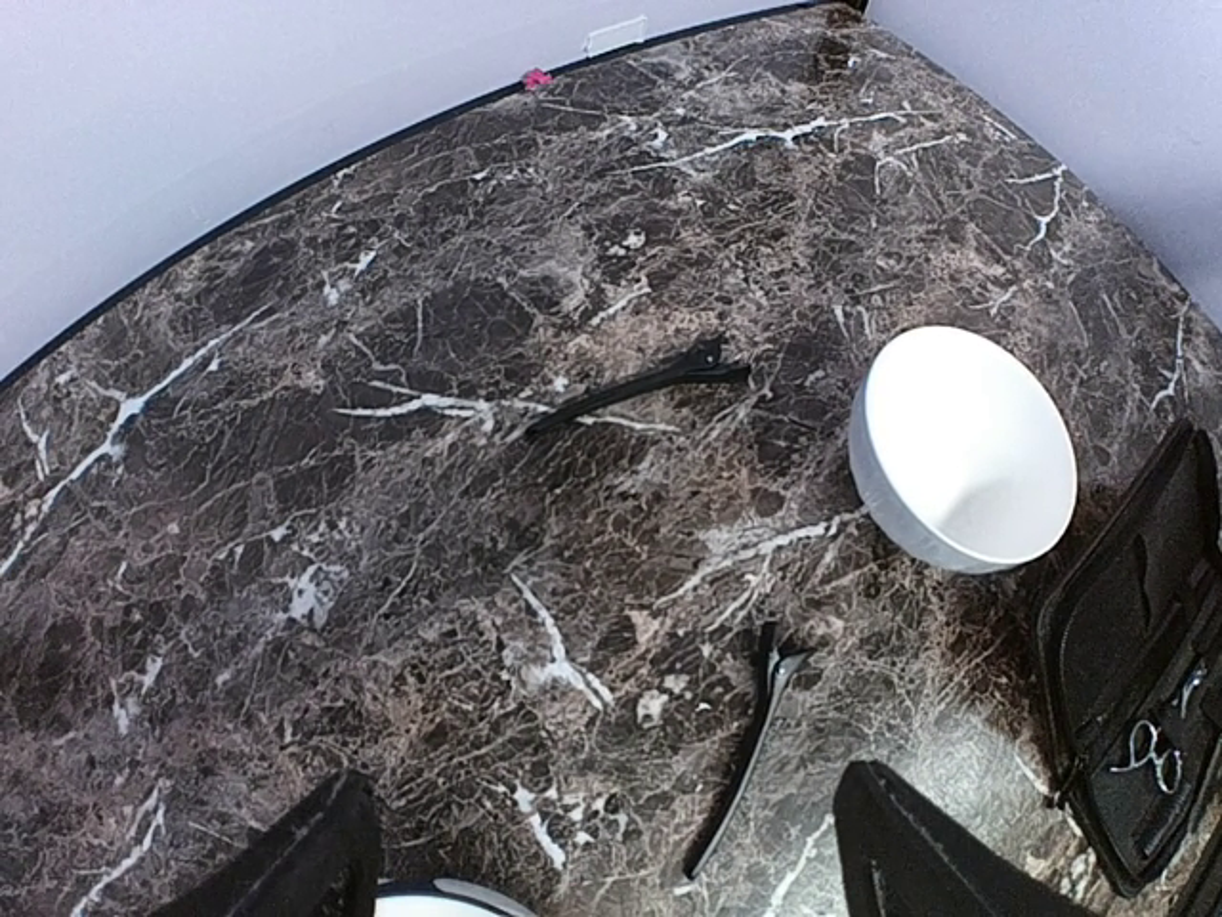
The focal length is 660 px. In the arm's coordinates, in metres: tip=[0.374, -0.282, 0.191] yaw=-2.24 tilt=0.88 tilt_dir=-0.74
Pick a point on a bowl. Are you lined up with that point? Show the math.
Bowl: at (961, 449)
Spot straight below the gripper: (569, 778)
Offset right in the picture ≈ 0.198 m
Offset up in the picture ≈ 0.145 m
Picture right, in the arm's axes = (cos(yaw), sin(yaw)) = (cos(-2.24), sin(-2.24)) = (-0.620, -0.784)
Picture up, in the arm's axes = (-sin(yaw), cos(yaw)) = (0.784, -0.620)
Move = offset right · picture right + offset up · picture up = 0.198 · (-0.620, -0.784) + 0.145 · (0.784, -0.620) = (-0.009, -0.245) m
Target = tip + move = (0.374, -0.282) + (-0.009, -0.245) = (0.365, -0.527) m
Length of the move = √((-0.009)² + (-0.245)²) = 0.245 m
Lined up (within 0.02 m)? 0.245 ≥ 0.02, so no
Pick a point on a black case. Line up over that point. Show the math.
Black case: at (1131, 621)
Spot straight below the gripper: (569, 778)
Offset right in the picture ≈ 0.307 m
Offset up in the picture ≈ 0.045 m
Picture right, in the arm's axes = (cos(yaw), sin(yaw)) = (cos(-2.24), sin(-2.24)) = (-0.620, -0.784)
Picture up, in the arm's axes = (-sin(yaw), cos(yaw)) = (0.784, -0.620)
Move = offset right · picture right + offset up · picture up = 0.307 · (-0.620, -0.784) + 0.045 · (0.784, -0.620) = (-0.155, -0.269) m
Target = tip + move = (0.374, -0.282) + (-0.155, -0.269) = (0.219, -0.551) m
Length of the move = √((-0.155)² + (-0.269)²) = 0.310 m
Lined up before moving (within 0.02 m)? 0.310 ≥ 0.02, so no
